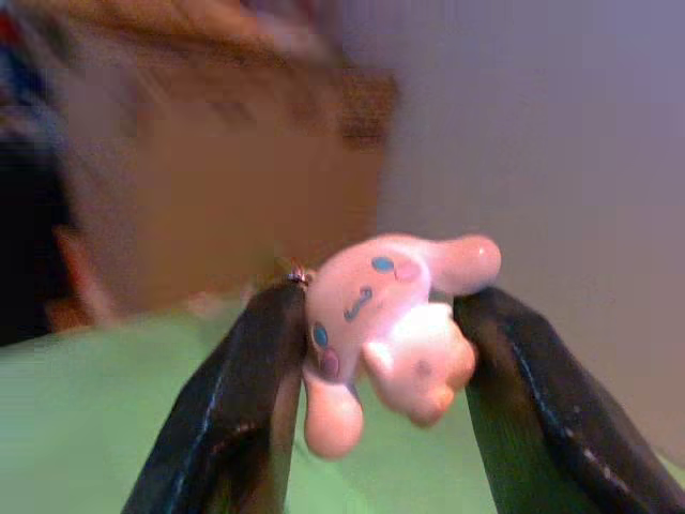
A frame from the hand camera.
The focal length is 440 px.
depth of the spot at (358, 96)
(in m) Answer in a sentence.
From the viewpoint of this photo, the spot at (358, 96) is 0.495 m away.
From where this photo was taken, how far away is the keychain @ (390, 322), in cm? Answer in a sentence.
Along the camera's viewing axis, the keychain @ (390, 322) is 8.2 cm out.
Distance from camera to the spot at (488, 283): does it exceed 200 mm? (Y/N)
N
